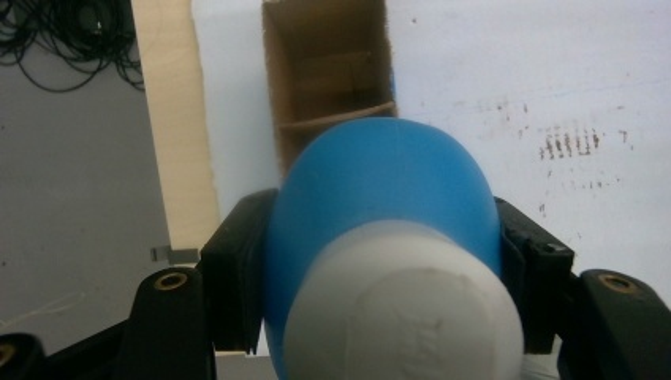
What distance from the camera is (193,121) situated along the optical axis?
18.26 inches

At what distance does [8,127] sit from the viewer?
1.188m

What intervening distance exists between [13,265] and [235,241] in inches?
64.31

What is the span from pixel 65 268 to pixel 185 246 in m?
1.071

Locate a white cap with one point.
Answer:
(404, 317)

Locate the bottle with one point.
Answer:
(380, 181)

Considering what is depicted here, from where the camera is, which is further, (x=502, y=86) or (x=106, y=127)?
(x=106, y=127)

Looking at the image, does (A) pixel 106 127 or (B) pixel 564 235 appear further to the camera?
(A) pixel 106 127

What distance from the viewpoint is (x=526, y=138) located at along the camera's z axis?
16.70 inches

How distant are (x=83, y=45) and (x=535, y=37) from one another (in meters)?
1.350

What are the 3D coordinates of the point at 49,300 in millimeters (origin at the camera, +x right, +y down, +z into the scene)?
(-1034, 396, 1231)

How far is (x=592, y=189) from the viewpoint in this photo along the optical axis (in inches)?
16.74

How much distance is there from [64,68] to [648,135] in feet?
5.067

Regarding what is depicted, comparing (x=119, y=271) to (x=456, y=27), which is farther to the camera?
(x=119, y=271)

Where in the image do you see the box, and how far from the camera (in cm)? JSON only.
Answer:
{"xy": [328, 72], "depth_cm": 43.0}

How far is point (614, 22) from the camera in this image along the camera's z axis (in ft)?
1.337

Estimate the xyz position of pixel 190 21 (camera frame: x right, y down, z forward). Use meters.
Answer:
(-0.191, -0.223, 0.450)

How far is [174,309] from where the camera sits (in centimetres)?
6.3

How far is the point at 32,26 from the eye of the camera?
45.36 inches

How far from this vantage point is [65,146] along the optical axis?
1184mm
